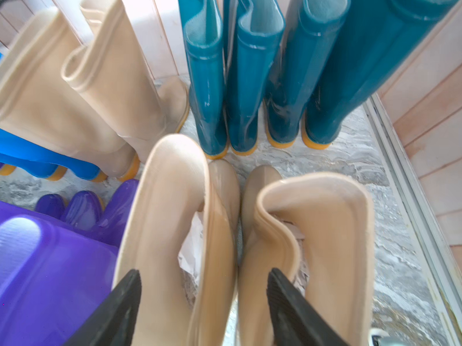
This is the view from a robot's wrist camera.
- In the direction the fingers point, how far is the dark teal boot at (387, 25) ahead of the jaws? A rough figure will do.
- 0.16 m forward.
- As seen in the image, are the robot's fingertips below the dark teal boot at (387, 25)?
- Yes.
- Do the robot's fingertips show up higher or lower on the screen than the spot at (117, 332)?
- The robot's fingertips are higher in the picture.
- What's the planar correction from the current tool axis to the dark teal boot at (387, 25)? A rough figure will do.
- 0.17 m right and 0.12 m up should do it.
